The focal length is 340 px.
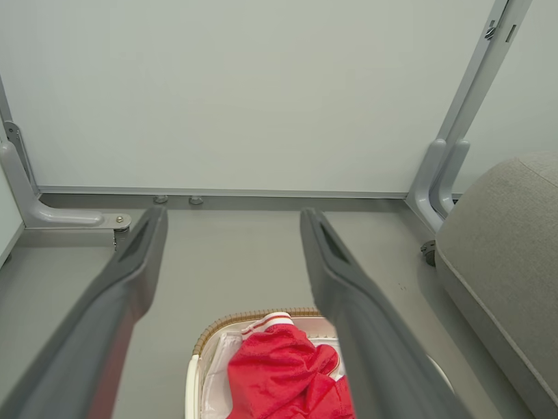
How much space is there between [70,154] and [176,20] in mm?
397

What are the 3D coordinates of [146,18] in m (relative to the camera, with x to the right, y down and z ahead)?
(-0.254, -0.374, 0.620)

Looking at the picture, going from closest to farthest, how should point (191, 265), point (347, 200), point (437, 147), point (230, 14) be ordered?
point (230, 14)
point (191, 265)
point (437, 147)
point (347, 200)

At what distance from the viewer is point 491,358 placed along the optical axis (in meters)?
0.680

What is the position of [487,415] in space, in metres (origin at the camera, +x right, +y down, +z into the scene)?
(0.355, 0.351, 0.588)

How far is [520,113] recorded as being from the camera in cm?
91.3

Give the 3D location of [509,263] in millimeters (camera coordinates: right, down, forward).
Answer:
(371, 88, 582)

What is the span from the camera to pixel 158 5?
0.614 m

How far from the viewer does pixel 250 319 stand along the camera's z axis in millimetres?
485

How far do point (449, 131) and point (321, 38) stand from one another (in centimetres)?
42.0

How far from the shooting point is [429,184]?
0.961 meters

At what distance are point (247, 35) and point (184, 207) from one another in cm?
47.1

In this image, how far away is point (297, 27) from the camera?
692mm

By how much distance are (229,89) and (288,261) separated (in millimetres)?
424

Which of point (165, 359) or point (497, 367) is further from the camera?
point (497, 367)

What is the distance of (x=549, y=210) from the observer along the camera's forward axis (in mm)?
547

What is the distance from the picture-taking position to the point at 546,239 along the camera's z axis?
1.758 feet

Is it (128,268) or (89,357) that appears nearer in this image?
(89,357)

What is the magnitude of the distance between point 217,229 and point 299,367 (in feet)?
1.670

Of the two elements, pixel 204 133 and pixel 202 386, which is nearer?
pixel 202 386

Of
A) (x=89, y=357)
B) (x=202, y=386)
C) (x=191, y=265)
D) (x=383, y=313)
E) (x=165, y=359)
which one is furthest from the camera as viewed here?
(x=191, y=265)

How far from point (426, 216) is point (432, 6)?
479 millimetres

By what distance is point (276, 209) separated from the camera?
0.988m
